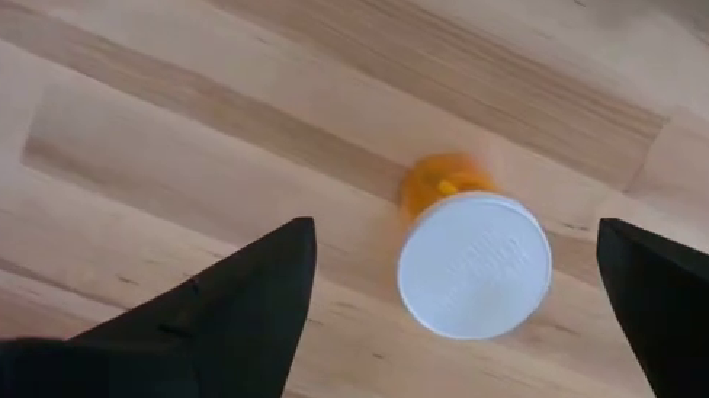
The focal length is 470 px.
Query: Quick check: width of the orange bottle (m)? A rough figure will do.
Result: 0.04 m.
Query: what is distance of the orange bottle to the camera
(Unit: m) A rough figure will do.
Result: 0.14 m.
